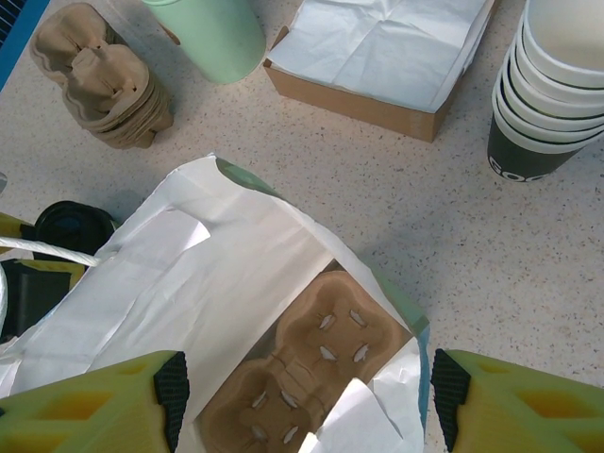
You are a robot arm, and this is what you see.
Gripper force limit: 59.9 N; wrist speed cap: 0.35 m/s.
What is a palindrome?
A palindrome is a word or phrase that reads the same forwards and backwards, such as "level".
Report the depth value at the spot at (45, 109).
60.1 cm.
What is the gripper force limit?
59.9 N
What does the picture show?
A gripper with yellow-green fingers is above an open paper bag holding a brown cardboard cup carrier, with stacked paper cups, more carriers and a box of white sheets on a speckled counter.
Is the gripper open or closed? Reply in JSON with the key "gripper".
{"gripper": "open"}
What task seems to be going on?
Packing cup carriers into a paper bag
